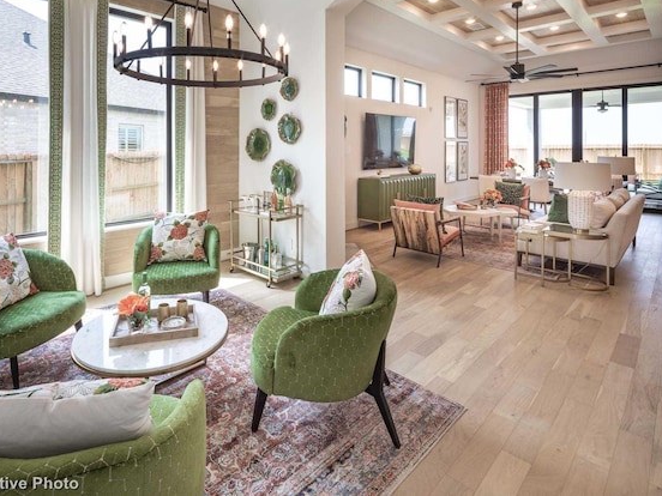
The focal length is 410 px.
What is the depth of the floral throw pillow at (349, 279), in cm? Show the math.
Endpoints: (361, 249), (326, 315)
True size: about 37.4 cm
Size in pixels = sqrt((361 - 326)^2 + (315 - 249)^2) = 75 px
Depth = focal length * true size / size in pixels = 410 * 37.4 / 75 = 204.5 cm
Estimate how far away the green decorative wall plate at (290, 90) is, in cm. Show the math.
Endpoints: (289, 76), (289, 101)
True size: about 28.6 cm
Size in pixels = 101 - 76 = 25 px
Depth = focal length * true size / size in pixels = 410 * 28.6 / 25 = 469.0 cm
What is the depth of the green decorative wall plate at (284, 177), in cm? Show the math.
Endpoints: (283, 159), (283, 194)
True size: about 41.2 cm
Size in pixels = 194 - 159 = 35 px
Depth = focal length * true size / size in pixels = 410 * 41.2 / 35 = 482.6 cm
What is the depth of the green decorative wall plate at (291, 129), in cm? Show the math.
Endpoints: (289, 113), (289, 144)
True size: about 35.9 cm
Size in pixels = 144 - 113 = 31 px
Depth = focal length * true size / size in pixels = 410 * 35.9 / 31 = 474.8 cm
